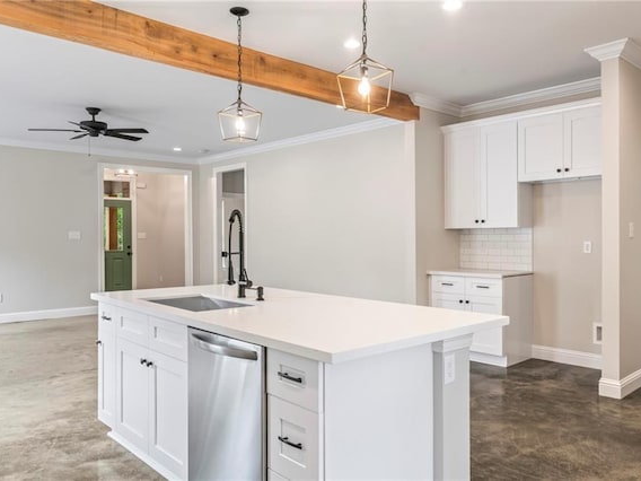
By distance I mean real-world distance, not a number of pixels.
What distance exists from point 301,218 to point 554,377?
3.89m

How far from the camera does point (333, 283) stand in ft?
22.0

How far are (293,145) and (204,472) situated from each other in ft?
18.0

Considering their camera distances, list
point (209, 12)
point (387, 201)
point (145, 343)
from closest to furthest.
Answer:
point (145, 343)
point (209, 12)
point (387, 201)

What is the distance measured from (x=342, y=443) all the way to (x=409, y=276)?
3548 mm

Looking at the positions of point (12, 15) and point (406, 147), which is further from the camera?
point (406, 147)

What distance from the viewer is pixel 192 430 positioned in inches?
94.3

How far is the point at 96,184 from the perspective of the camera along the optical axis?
8190 millimetres

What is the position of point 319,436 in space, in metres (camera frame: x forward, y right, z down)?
(1.71, 0.00, 0.65)

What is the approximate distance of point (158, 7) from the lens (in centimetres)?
319

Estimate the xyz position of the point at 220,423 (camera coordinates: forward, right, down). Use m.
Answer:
(2.24, -0.43, 0.79)

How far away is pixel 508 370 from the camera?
464cm

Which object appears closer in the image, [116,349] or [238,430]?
[238,430]

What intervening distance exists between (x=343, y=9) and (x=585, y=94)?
2737 mm

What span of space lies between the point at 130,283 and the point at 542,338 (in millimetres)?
7811

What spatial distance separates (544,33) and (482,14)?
24.6 inches

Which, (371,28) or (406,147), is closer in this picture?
(371,28)

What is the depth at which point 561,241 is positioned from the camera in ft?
16.0

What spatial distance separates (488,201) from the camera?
5072mm

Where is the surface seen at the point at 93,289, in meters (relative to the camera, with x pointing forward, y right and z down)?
(8.15, -3.53, 0.76)

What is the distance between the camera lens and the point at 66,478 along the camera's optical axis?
2710mm

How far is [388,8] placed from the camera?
10.5 feet

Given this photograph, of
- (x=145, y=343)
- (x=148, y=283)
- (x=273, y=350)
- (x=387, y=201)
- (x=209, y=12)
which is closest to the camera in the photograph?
(x=273, y=350)
